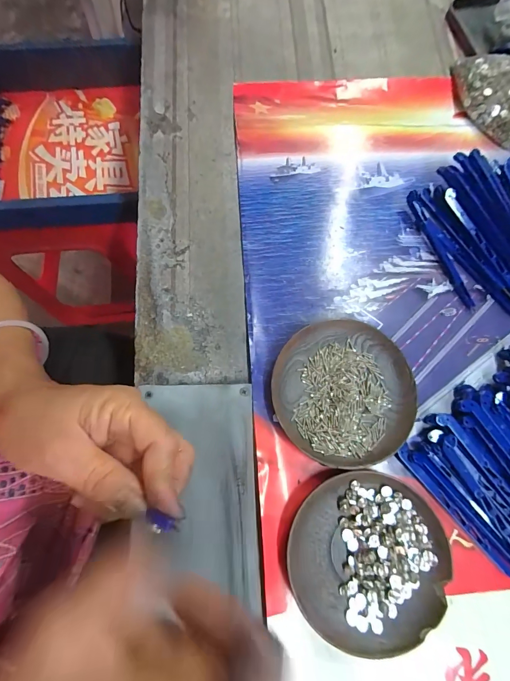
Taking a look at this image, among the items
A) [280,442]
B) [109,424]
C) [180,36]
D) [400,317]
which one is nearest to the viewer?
[109,424]

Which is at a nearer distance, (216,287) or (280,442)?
(280,442)

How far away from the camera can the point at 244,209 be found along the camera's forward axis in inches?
12.45

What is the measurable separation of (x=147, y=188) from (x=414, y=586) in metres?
0.407

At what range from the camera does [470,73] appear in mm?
351

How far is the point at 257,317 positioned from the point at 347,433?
4.87 inches

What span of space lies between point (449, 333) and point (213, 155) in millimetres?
290

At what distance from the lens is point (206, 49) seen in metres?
0.373

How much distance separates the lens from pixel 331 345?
0.902 feet

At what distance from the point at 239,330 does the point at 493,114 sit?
352 millimetres

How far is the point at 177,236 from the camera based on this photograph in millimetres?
309

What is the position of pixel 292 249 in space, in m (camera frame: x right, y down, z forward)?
(0.036, -0.088, 0.308)

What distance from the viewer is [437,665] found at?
0.227 metres

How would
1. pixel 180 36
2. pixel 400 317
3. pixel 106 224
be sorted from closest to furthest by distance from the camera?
1. pixel 400 317
2. pixel 180 36
3. pixel 106 224

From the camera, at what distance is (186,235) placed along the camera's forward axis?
311mm

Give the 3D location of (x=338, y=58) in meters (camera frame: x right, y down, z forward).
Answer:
(0.098, -0.332, 0.377)

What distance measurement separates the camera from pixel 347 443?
10.04 inches

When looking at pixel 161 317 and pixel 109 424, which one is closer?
pixel 109 424

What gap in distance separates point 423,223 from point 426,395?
0.169 metres

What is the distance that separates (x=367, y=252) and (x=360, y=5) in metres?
0.333

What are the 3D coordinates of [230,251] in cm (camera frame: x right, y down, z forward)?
(-2.3, -8.6, 30.8)

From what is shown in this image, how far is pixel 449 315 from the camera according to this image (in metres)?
0.296

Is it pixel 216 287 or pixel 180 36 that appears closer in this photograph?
pixel 216 287
